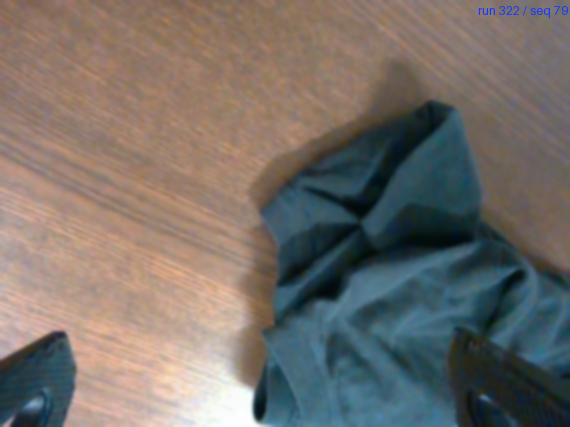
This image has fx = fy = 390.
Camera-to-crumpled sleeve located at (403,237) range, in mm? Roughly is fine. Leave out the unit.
253
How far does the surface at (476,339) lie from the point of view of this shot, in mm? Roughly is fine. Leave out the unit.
87
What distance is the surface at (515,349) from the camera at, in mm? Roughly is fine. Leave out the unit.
288
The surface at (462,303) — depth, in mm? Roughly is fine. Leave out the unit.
266
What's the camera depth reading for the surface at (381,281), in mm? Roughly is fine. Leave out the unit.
241
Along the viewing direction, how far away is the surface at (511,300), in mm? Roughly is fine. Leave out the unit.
272
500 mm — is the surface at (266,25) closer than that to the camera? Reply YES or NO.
YES
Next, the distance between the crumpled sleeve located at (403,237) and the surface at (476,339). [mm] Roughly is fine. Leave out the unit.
170
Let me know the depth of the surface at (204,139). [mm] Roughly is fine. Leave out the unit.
215
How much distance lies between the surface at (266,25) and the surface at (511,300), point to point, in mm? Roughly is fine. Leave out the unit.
241
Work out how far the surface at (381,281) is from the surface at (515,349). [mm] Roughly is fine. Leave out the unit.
131
